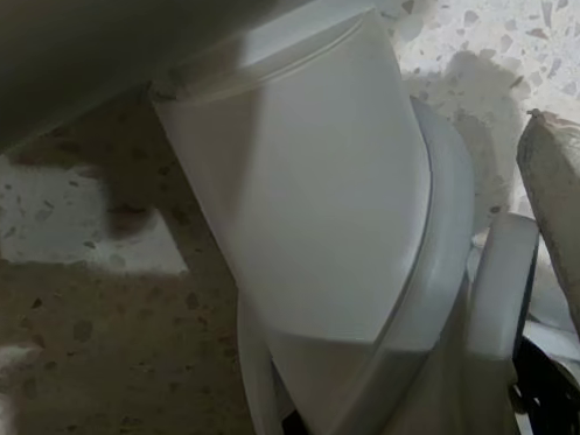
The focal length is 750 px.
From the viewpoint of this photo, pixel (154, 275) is 16.8 cm away.
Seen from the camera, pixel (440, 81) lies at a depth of 16.5 cm.
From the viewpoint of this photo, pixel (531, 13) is 16.7 cm away.
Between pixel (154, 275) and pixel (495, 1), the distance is 9.4 cm.
